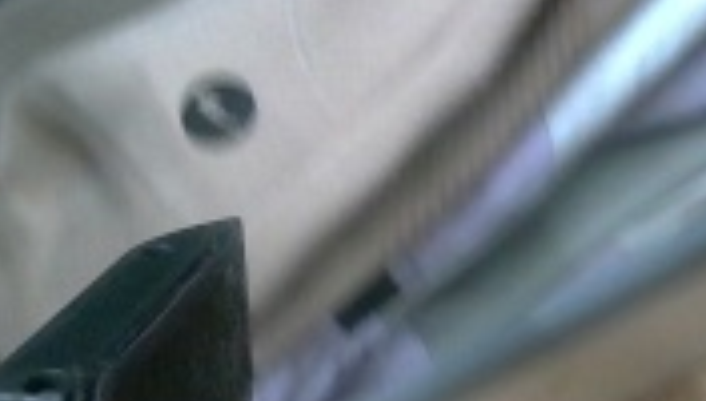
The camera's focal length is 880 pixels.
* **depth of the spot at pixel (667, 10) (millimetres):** 194
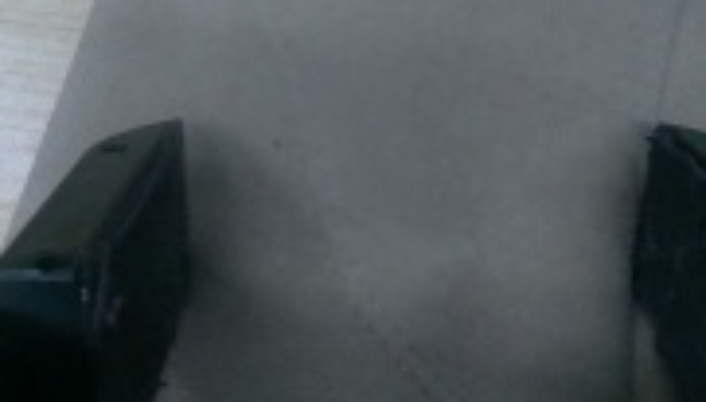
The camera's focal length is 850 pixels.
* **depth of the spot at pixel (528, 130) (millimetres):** 93
